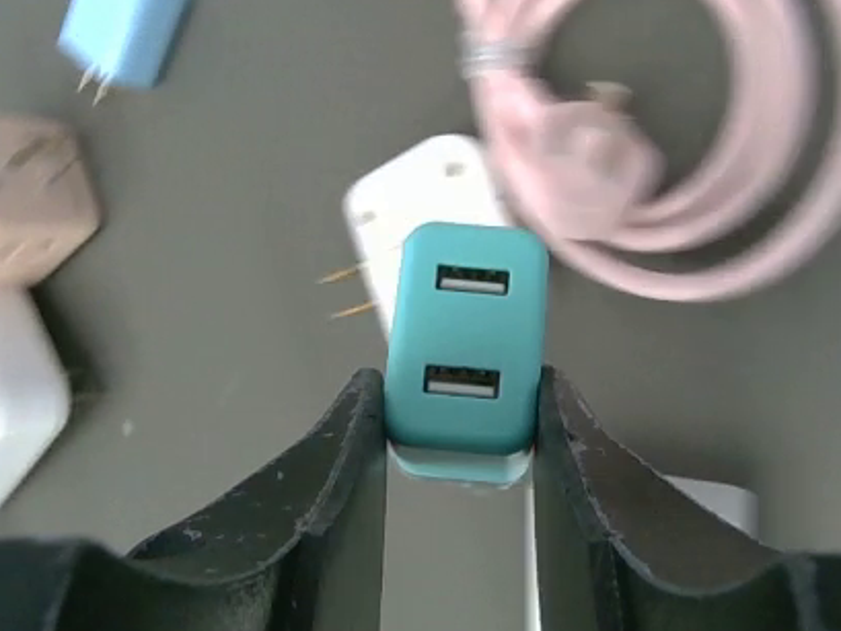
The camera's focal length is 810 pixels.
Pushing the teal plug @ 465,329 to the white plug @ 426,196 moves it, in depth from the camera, farther
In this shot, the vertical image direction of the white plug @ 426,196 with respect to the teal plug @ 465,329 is up.
